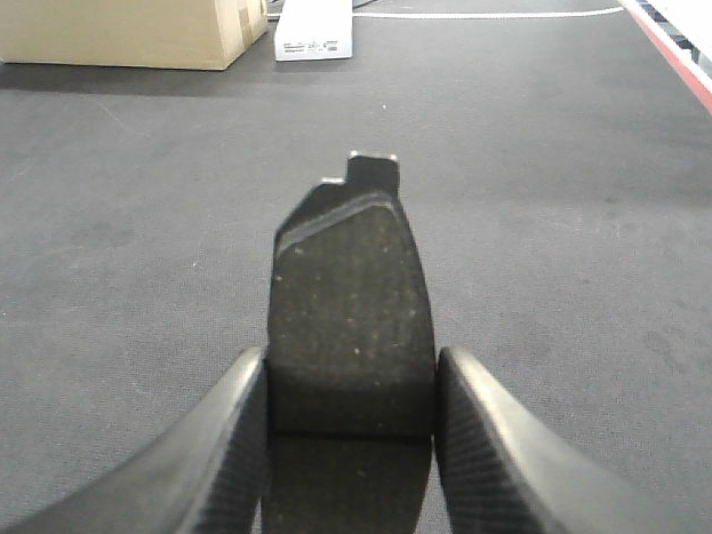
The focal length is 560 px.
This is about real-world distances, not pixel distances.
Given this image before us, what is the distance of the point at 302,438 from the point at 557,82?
0.894m

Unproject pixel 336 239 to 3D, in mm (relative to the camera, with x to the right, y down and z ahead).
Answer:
(-4, -6, 118)

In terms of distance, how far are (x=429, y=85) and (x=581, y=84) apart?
0.234 meters

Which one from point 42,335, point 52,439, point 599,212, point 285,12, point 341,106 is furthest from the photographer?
point 285,12

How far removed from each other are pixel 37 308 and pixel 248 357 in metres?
0.485

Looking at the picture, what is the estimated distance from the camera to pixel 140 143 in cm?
77.8

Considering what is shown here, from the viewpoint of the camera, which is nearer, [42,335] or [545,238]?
[42,335]

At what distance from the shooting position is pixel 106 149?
0.767 metres

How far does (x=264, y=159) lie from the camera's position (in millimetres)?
728

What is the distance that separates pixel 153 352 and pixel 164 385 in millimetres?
40

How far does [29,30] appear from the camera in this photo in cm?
100.0

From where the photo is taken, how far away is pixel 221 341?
1.568 feet

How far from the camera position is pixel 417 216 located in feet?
2.003

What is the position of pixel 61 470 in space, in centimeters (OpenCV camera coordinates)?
(-20.1, 13.9, 39.2)

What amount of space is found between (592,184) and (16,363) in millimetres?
605

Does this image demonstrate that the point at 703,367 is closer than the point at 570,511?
No

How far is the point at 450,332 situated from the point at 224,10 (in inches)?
29.27

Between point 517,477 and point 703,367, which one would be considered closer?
point 517,477

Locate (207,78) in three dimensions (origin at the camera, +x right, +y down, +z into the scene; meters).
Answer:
(-0.255, -0.324, 0.963)

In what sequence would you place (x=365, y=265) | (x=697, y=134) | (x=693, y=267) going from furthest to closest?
(x=697, y=134) > (x=693, y=267) > (x=365, y=265)

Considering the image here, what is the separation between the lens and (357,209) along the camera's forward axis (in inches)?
4.57

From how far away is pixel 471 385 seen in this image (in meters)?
0.103

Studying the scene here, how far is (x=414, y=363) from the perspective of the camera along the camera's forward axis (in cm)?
11.9
